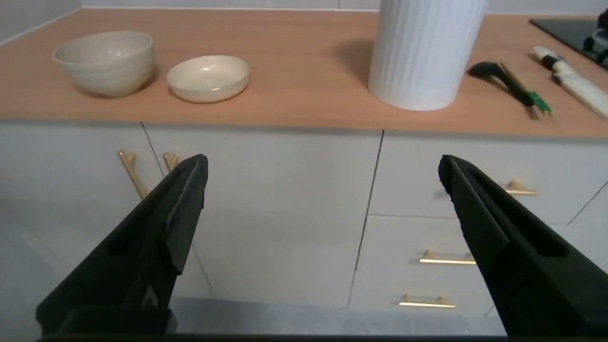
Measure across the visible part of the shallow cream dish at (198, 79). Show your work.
Actual size ≈ 12.3 cm
Edge pixels: (166, 79), (249, 79)
Size in pixels = 249 - 166 = 83 px
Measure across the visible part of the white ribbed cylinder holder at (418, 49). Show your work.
Actual size ≈ 12.5 cm
Edge pixels: (375, 43), (468, 58)
Size in pixels = √((468 - 375)² + (58 - 43)²) = 94 px
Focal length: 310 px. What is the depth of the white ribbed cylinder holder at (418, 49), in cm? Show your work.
Distance from the camera = focal length · actual size / size in pixels = 310 · 12.5 / 94 = 41.2 cm
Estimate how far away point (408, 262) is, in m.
0.68
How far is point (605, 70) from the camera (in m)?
0.55
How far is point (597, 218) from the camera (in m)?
0.56
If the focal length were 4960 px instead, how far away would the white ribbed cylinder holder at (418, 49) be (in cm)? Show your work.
Distance from the camera = focal length · actual size / size in pixels = 4960 · 12.5 / 94 = 659.6 cm
